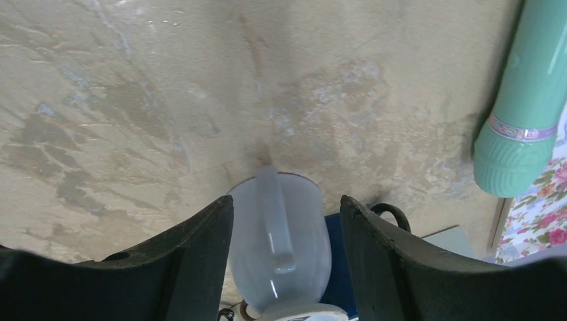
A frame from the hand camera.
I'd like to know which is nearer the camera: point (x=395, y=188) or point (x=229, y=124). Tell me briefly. Point (x=229, y=124), I think.
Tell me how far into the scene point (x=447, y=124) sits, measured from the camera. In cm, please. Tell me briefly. 21.2 centimeters.
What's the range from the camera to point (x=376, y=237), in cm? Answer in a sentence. It's about 8.9 centimeters away.
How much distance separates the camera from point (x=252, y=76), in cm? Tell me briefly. 15.8 centimeters or so.
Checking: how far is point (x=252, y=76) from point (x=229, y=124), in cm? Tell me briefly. Around 3.4 centimeters.
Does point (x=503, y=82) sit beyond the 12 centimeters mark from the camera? yes
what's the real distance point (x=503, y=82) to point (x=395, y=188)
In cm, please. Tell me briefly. Roughly 11.3 centimeters.
